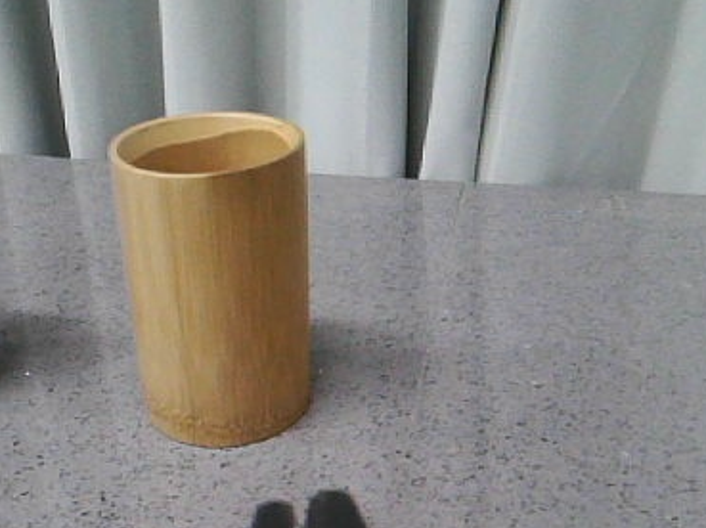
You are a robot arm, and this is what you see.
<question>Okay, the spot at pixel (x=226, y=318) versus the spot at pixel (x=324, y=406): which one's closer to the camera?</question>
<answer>the spot at pixel (x=226, y=318)</answer>
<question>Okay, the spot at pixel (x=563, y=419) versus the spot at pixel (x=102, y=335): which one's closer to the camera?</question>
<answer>the spot at pixel (x=563, y=419)</answer>
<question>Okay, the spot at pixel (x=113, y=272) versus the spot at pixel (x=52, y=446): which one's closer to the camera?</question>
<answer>the spot at pixel (x=52, y=446)</answer>
